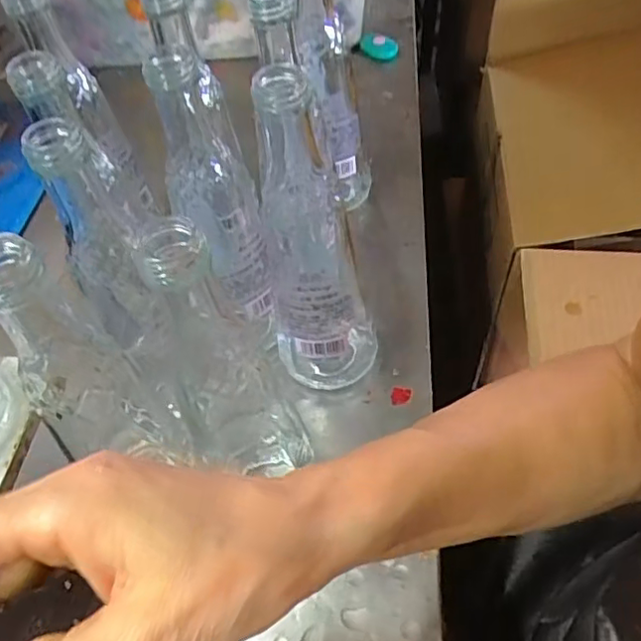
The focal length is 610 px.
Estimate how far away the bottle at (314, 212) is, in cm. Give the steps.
Edges: (259, 68), (339, 390)
Physical size ≈ 19.4 cm
Size in pixels = √((339 − 259)² + (390 − 68)²) = 332 px
Depth = focal length × physical size / size in pixels = 610 × 19.4 / 332 = 35.6 cm
